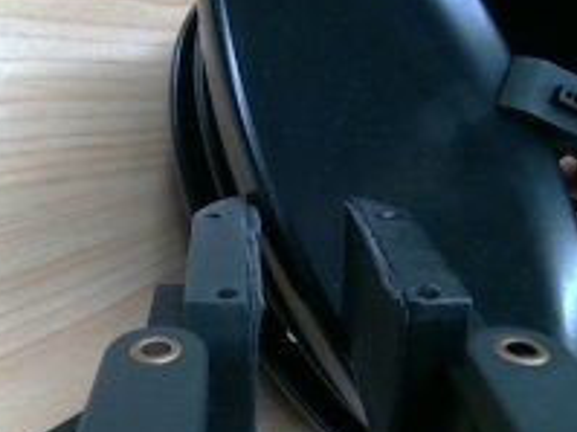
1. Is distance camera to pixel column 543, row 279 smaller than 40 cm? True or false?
true
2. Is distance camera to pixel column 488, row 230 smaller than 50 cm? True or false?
true
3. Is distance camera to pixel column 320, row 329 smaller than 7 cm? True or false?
false
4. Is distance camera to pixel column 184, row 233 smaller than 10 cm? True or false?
false
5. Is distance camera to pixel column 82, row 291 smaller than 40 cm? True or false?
true
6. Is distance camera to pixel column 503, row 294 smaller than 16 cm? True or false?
false
